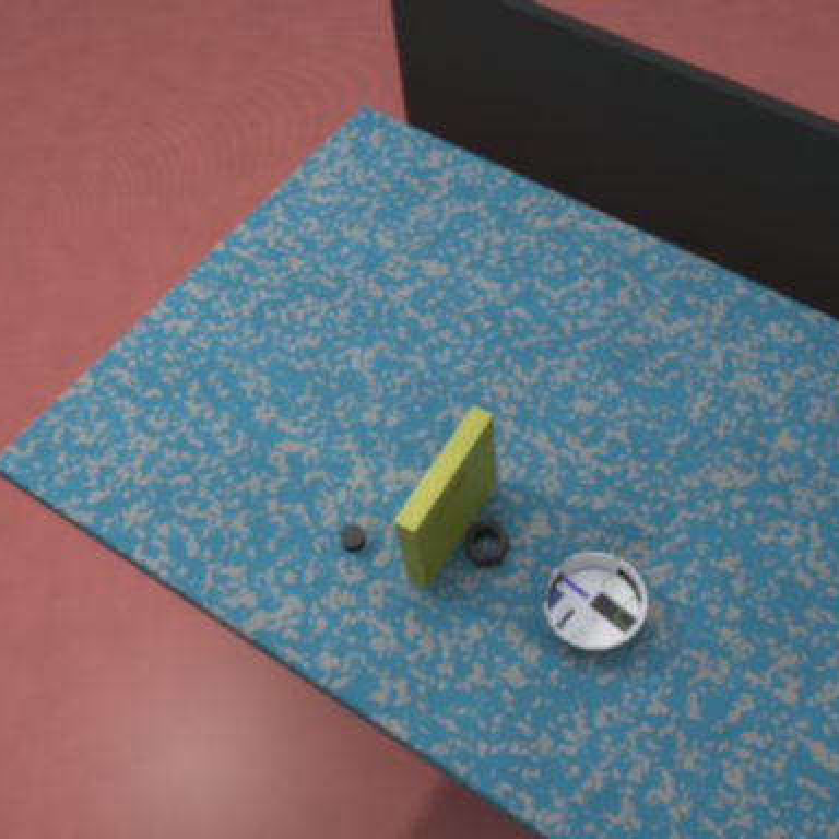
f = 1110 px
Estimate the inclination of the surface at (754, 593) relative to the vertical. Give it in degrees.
~90°.
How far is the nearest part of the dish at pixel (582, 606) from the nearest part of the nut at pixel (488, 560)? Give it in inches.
~2.0 inches.
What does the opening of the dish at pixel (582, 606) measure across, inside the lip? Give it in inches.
~3.4 inches.
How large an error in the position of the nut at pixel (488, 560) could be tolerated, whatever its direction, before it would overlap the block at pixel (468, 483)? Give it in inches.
~0.3 inches.
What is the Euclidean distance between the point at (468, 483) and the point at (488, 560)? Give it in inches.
~3.0 inches.
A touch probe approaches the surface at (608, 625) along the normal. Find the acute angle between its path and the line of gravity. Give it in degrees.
~0°.
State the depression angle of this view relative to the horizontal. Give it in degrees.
~57°.
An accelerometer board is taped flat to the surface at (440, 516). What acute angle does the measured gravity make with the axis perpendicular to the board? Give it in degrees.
~89°.
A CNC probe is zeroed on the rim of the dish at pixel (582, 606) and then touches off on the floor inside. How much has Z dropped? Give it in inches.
~0.9 inches.
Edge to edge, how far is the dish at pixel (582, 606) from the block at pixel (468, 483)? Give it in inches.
~3.8 inches.
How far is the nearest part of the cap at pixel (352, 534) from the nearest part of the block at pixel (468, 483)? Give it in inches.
~2.1 inches.
